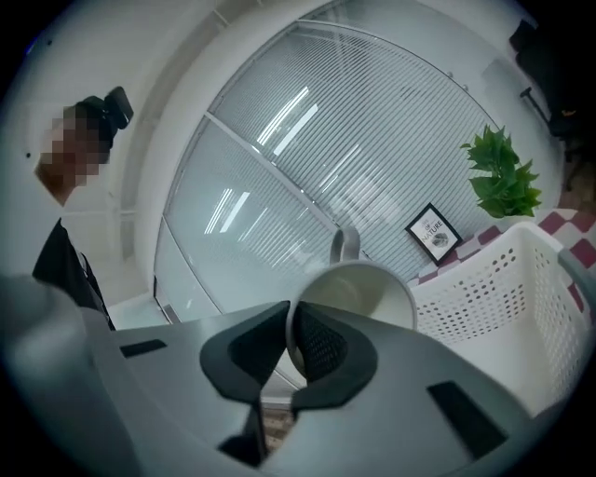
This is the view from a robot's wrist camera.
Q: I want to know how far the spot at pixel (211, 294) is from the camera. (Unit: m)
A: It's 1.049 meters away.
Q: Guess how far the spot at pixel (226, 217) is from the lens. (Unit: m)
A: I'd estimate 0.848 meters.
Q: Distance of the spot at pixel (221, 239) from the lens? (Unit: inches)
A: Somewhere near 35.3 inches.
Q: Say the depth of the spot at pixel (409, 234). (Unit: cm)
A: Looks like 51.1 centimeters.
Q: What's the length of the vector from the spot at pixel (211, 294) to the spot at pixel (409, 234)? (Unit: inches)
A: About 56.0 inches.
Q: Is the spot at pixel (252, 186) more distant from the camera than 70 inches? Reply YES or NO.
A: NO
